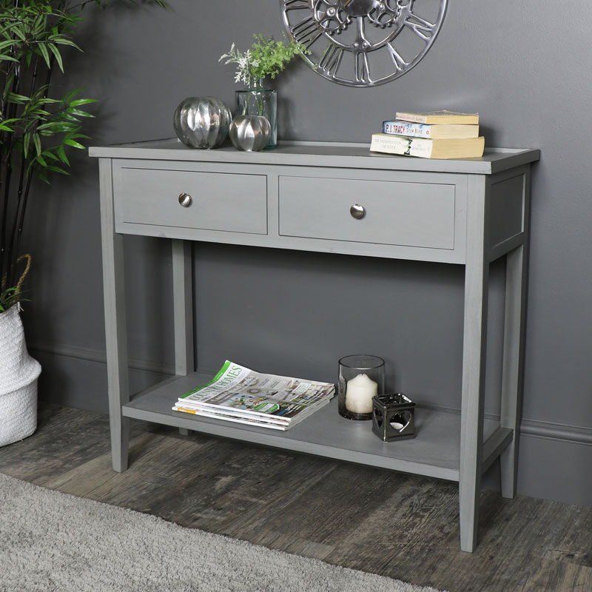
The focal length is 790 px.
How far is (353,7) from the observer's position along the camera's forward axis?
2129 millimetres

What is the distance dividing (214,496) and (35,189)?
1335 millimetres

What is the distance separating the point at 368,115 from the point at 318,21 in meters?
0.29

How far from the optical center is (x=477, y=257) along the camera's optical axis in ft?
5.53

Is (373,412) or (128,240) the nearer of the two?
(373,412)

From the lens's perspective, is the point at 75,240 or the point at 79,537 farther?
the point at 75,240

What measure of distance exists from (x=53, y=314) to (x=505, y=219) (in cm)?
174

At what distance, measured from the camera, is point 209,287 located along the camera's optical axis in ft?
8.37

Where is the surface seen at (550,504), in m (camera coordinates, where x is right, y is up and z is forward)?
(0.67, -0.55, 2.11)

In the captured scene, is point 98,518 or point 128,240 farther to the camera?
point 128,240

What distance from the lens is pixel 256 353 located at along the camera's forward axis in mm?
2508

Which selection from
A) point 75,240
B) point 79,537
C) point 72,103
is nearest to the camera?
point 79,537

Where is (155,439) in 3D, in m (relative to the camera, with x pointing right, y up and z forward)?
(-0.45, -0.46, 2.54)

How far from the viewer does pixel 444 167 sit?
1.68 metres

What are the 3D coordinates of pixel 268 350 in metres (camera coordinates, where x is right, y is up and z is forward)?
(-0.08, -0.17, 2.48)

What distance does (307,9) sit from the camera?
220cm

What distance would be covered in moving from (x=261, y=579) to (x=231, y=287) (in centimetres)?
101

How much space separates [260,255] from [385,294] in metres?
0.42

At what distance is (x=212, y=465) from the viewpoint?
7.70 feet

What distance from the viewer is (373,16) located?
2113 millimetres

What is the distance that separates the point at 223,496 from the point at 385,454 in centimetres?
50

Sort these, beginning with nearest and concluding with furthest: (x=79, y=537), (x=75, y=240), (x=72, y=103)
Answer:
(x=79, y=537)
(x=72, y=103)
(x=75, y=240)

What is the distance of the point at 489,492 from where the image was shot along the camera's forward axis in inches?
85.5
